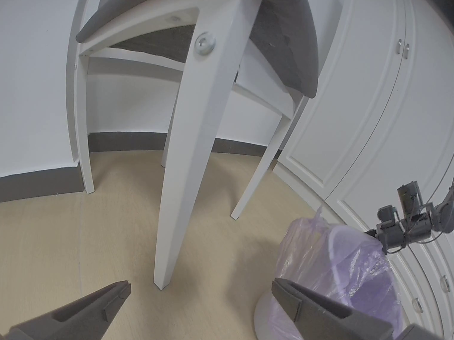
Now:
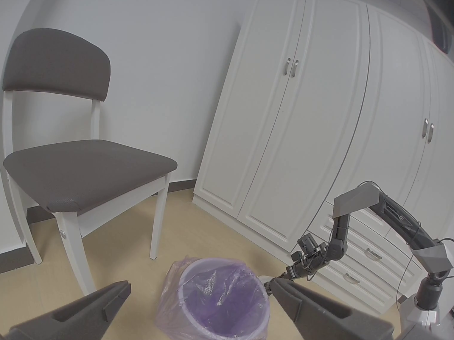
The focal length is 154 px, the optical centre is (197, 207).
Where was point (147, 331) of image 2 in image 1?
[219, 312]
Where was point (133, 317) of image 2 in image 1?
[204, 289]
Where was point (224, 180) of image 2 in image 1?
[320, 151]
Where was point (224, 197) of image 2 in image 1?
[316, 171]
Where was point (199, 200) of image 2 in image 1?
[283, 170]
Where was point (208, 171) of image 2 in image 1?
[302, 138]
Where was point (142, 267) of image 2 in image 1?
[222, 225]
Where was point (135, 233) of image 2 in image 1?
[213, 185]
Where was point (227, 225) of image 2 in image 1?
[310, 205]
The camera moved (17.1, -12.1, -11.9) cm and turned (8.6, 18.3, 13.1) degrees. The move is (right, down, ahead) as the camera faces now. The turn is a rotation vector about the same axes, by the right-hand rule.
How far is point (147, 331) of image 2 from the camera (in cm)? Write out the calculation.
Match in image 1: (219, 312)
Lens distortion: too large to triangulate
Depth ~ 38.3 cm
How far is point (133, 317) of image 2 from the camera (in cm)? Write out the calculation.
Match in image 1: (204, 289)
Lens distortion: too large to triangulate
Depth ~ 40.7 cm
